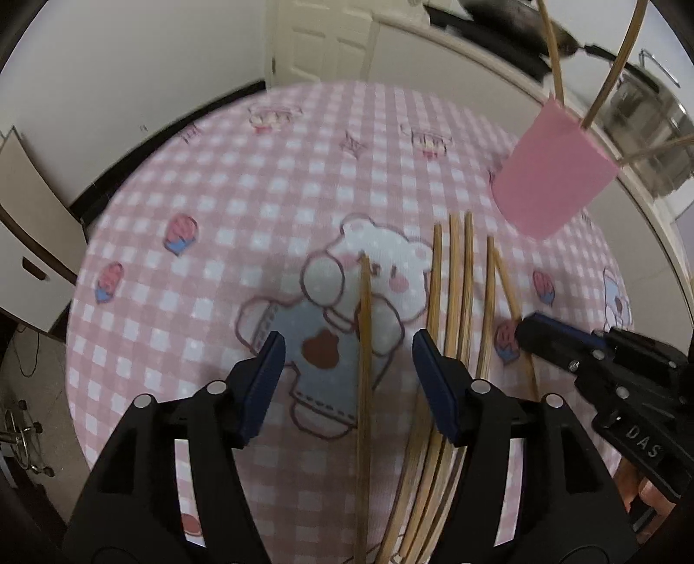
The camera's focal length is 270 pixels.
- depth from camera for the spot at pixel 309,354
- 13.3 centimetres
- Looking at this photo, is the spot at pixel 142,142 or the spot at pixel 315,355 farther from where the picture was taken?
- The spot at pixel 142,142
- How much distance separates the camera from the spot at pixel 409,87?
- 43.3 centimetres
- Depth to the spot at pixel 206,254, please.
- 14.8 centimetres
- Can you estimate how far the spot at pixel 142,142 is from the spot at pixel 196,326?
- 147.5 centimetres
- Work out how far the spot at pixel 196,326 is from the camera's viewpoint.
- 12.8 centimetres
- Distance, the spot at pixel 309,354 to the spot at pixel 315,355?
- 0.3 centimetres
